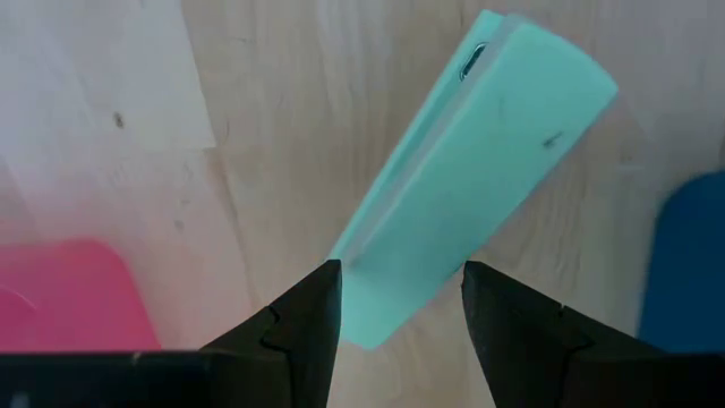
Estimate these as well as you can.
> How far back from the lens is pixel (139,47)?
12.9cm
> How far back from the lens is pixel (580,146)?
13.1cm
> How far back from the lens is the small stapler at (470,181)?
8.9cm
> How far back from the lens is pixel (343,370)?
16.9cm
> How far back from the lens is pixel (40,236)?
15.7cm
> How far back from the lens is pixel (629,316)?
15.1cm
